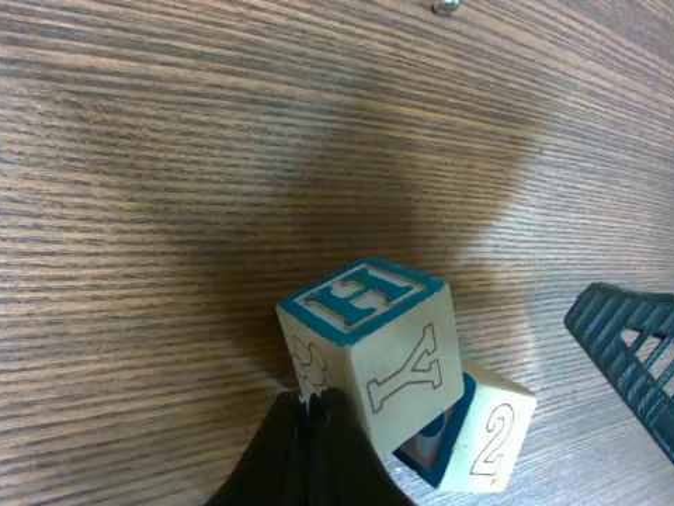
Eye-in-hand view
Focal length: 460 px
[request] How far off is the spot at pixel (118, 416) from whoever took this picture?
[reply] I'd estimate 93 mm.
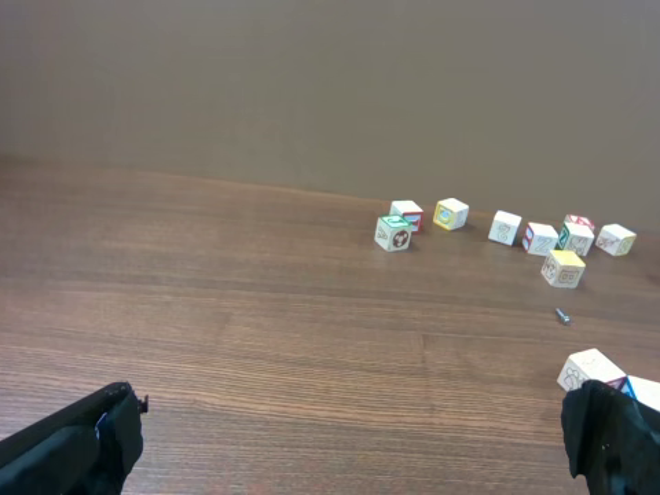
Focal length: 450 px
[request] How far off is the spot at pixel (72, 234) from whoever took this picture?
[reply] I'd estimate 468 mm.
